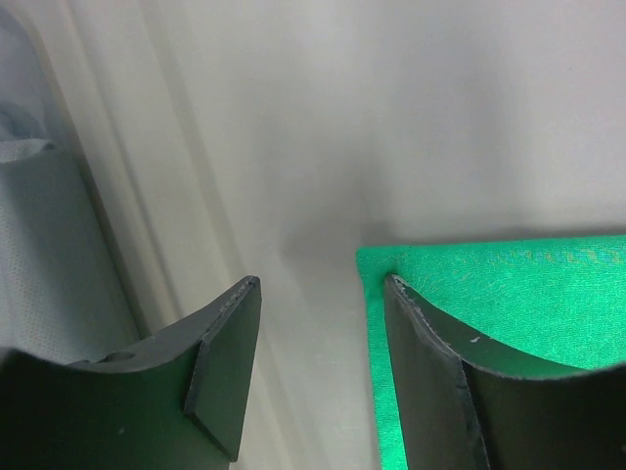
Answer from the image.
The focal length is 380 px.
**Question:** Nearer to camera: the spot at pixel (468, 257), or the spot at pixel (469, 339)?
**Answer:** The spot at pixel (469, 339).

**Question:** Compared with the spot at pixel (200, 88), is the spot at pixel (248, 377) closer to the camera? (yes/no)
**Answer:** Yes.

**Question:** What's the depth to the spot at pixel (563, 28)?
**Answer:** Around 11.7 centimetres.

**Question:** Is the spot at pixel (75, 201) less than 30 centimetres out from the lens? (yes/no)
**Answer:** Yes.

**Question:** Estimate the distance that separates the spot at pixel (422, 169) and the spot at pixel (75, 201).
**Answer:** Around 14.7 centimetres.

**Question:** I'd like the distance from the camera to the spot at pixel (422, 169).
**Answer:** Around 13.8 centimetres.

